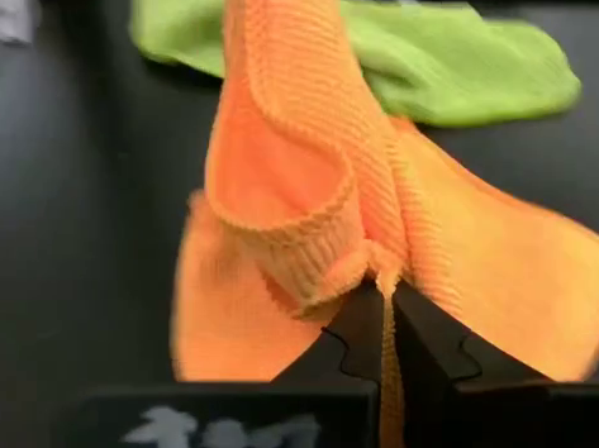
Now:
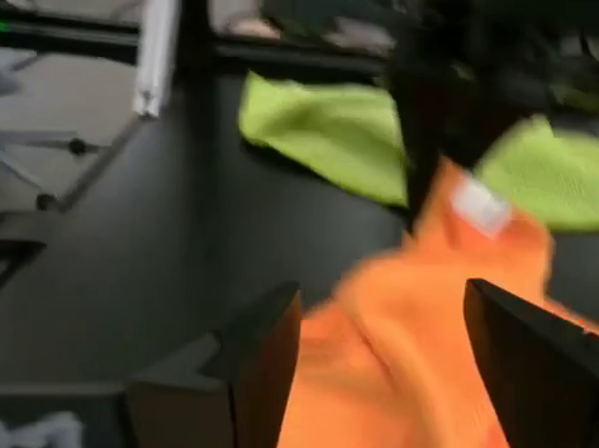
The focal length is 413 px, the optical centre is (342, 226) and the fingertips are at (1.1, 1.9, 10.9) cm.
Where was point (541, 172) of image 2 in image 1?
[476, 61]
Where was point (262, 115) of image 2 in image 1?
[164, 26]
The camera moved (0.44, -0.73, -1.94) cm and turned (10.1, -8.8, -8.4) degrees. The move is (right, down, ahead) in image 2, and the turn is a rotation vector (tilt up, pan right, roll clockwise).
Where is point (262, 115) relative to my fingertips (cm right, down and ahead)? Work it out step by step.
Same point in image 1: (164, 26)
Lens distortion: small, but there's too little parallax to triangulate reliably
Estimated depth ≈ 32.2 cm
Right of the camera = (x - centre x) * depth / focal length = (262 - 342) * 32.2 / 413 = -6.2 cm
Down from the camera = (y - centre y) * depth / focal length = (115 - 226) * 32.2 / 413 = -8.7 cm
From the fingertips = (right, down, depth) - fingertips = (-6.2, -8.7, 32.2) - (1.1, 1.9, 10.9) = (-7.3, -10.6, 21.3) cm
Is that point where the fingertips would close? no
